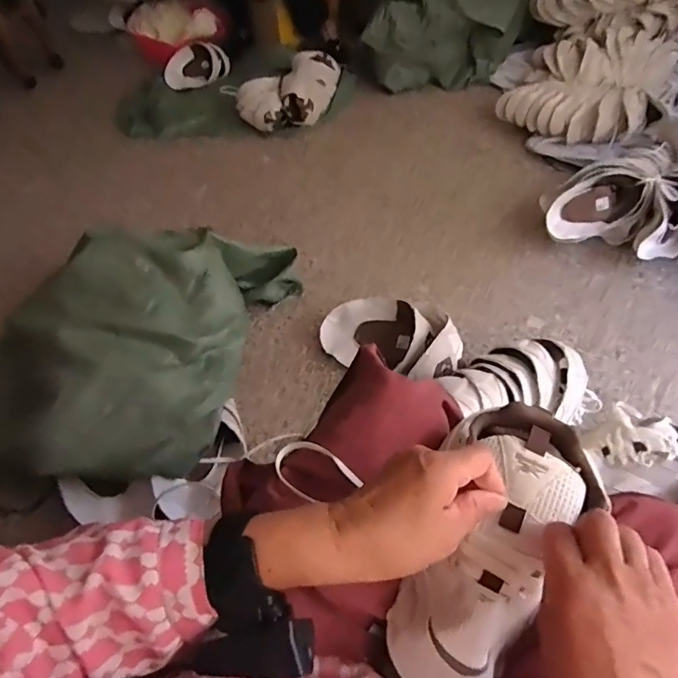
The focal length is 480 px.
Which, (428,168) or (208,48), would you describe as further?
(208,48)

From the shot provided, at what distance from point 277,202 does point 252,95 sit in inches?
14.87

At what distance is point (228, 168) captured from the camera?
141.2 cm

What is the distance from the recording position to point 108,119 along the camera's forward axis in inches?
58.44

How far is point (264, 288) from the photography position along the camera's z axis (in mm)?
1057

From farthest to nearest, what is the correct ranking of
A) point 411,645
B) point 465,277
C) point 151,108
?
1. point 151,108
2. point 465,277
3. point 411,645

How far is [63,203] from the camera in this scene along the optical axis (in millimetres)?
1309

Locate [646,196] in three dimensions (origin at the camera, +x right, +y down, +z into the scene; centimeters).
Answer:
(68.3, -31.8, 107.1)

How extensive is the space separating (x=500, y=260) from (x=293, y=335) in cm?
53.6

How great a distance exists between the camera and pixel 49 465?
0.738 m

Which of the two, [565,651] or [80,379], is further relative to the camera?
[80,379]

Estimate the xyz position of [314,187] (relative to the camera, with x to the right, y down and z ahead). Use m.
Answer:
(-0.069, -0.429, 1.353)

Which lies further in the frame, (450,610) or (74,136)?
(74,136)

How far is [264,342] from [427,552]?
785mm

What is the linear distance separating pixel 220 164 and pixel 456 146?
712 mm

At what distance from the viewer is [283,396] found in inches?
37.66

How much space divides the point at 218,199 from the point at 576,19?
4.125 ft

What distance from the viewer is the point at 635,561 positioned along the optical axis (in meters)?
0.286

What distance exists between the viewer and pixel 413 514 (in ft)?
0.967

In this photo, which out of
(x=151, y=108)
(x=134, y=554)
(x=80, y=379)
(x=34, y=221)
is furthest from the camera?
(x=151, y=108)

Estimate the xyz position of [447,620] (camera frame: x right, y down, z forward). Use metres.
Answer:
(0.079, 0.205, 0.355)

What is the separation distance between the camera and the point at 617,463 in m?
0.767

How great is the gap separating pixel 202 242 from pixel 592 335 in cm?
81.8
